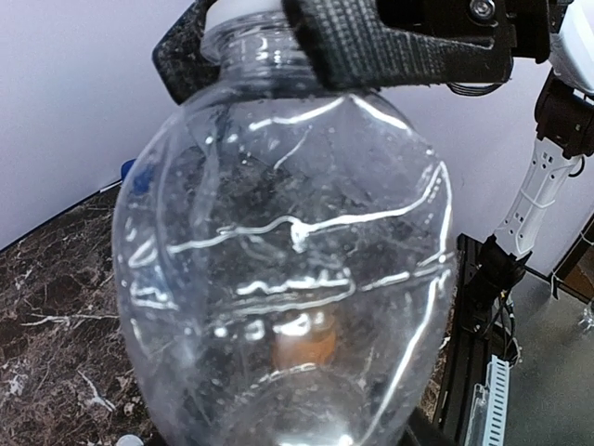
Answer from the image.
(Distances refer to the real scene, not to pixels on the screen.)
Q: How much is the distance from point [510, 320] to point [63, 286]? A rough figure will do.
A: ~30 inches.
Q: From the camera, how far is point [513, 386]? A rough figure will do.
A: ~15 inches.
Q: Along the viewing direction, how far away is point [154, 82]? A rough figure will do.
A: ~24 inches.
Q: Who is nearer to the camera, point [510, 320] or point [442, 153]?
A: Point [510, 320].
